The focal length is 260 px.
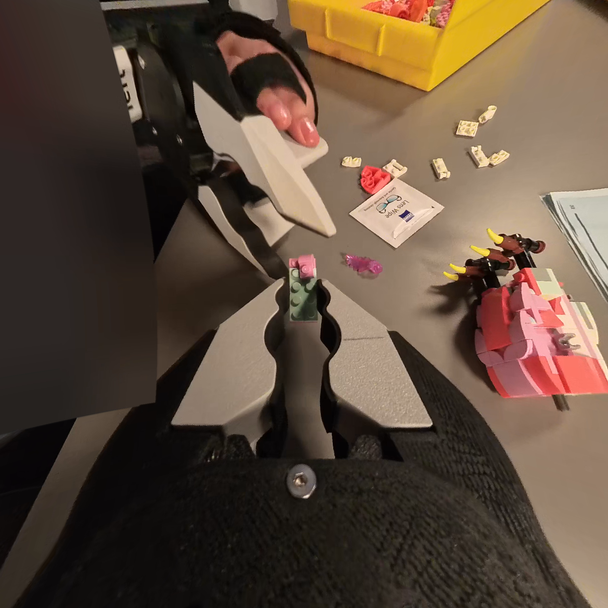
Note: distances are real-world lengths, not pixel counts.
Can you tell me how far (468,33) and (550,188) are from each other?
17.7 cm

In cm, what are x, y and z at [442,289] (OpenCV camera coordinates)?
(9.5, -1.0, 17.5)

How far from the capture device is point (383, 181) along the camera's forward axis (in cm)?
21.4

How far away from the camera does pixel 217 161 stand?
178 millimetres

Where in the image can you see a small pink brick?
[306,265]

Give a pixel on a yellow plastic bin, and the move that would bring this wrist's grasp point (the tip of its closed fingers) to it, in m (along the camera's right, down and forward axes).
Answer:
(395,42), offset (0.089, -0.241, 0.096)

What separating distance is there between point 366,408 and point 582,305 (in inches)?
6.26

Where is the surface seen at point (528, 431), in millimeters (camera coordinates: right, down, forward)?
(119, 68, 135)

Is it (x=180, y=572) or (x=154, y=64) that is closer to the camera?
(x=180, y=572)

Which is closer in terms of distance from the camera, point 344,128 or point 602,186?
point 602,186

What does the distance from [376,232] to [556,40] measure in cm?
34.2

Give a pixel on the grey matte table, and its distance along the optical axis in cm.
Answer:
(427,283), 17.8 cm

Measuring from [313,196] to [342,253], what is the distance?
8.1 cm

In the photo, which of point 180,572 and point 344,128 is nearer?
point 180,572

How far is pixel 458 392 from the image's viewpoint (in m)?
0.072

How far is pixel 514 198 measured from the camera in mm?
201

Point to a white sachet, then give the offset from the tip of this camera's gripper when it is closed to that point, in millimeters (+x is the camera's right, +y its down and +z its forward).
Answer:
(396, 210), offset (75, -62, 52)

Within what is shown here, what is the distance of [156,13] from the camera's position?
14.4cm

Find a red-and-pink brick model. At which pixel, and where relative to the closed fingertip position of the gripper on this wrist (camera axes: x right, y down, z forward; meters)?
(539, 339), offset (0.112, 0.030, -0.032)

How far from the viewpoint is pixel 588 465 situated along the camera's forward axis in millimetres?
127

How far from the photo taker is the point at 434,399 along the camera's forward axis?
7.0cm

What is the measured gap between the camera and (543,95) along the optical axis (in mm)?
250
